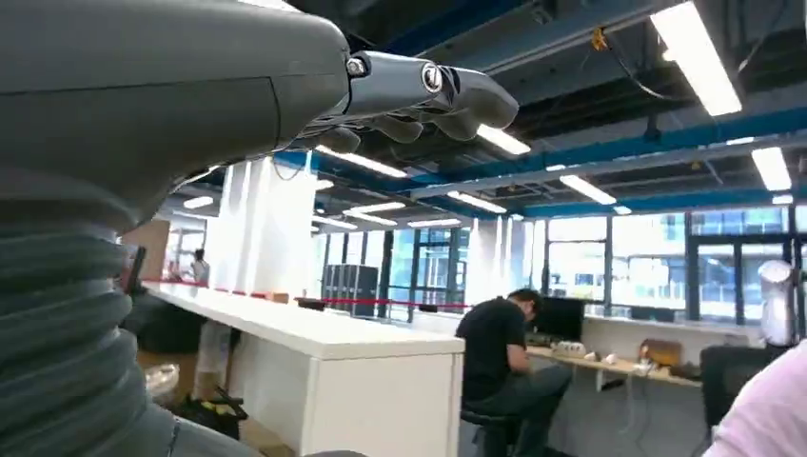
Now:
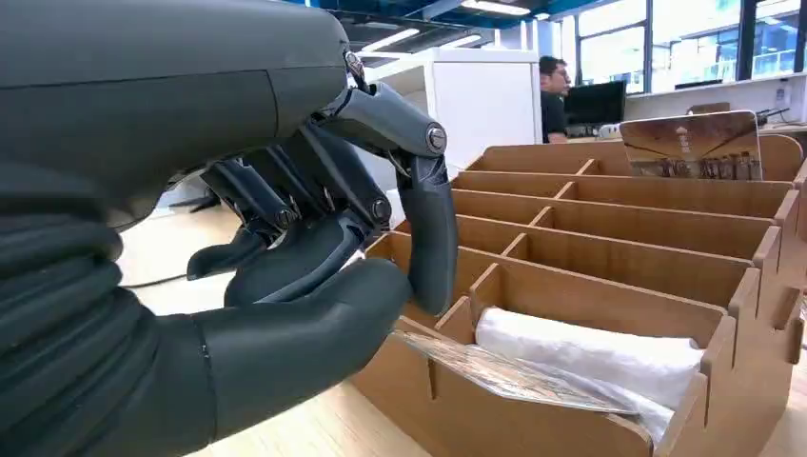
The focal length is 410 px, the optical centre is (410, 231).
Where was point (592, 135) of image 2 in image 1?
[550, 348]
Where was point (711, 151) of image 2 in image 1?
out of view
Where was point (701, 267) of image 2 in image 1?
out of view
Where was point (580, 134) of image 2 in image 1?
[540, 343]
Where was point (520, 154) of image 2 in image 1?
out of view
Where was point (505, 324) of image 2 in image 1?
out of view
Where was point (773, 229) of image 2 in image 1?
out of view
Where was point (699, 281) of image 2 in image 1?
out of view
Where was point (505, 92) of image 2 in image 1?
[416, 390]
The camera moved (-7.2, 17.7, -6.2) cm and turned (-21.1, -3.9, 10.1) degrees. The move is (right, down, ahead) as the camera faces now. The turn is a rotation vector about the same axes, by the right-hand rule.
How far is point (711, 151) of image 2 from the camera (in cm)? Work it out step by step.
Match in image 1: out of view, so can't triangulate
Depth by eye: about 17.3 cm
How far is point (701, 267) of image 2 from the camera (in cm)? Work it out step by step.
Match in image 1: out of view, so can't triangulate
Depth by eye: about 15.1 cm
